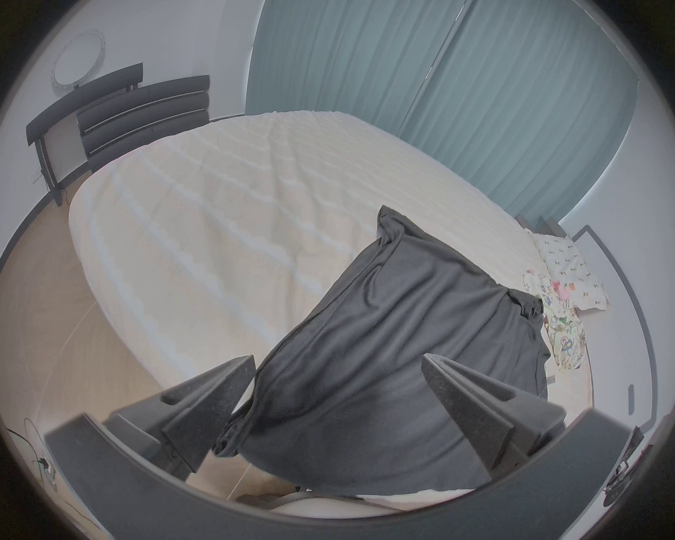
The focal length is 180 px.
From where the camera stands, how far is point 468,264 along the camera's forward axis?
13.19 inches

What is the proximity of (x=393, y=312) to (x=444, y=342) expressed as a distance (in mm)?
88

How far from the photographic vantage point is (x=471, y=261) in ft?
1.202

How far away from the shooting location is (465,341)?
224mm

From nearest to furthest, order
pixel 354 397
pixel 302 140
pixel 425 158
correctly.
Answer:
pixel 354 397
pixel 302 140
pixel 425 158

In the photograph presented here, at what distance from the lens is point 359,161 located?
0.487 m

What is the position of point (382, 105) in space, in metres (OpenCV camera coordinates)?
(0.362, -1.305, 1.120)

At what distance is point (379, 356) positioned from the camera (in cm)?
17.8

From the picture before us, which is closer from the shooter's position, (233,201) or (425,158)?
(233,201)

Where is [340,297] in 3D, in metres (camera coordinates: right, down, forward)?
(0.004, 0.032, 0.203)

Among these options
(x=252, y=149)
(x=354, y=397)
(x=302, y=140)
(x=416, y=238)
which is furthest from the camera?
(x=302, y=140)

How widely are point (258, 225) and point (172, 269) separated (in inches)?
4.81

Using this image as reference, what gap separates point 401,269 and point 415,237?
94 millimetres

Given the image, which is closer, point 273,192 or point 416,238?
point 273,192

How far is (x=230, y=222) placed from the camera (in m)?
0.223

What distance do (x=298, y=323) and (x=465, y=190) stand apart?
107.8 cm

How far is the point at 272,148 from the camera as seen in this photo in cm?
38.3

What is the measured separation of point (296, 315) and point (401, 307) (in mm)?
131

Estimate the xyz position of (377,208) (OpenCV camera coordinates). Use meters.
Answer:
(0.080, -0.123, 0.351)

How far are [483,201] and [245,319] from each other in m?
1.253

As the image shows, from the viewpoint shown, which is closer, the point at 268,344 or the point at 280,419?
the point at 280,419

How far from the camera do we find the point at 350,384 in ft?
0.503

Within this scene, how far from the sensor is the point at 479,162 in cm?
108.7
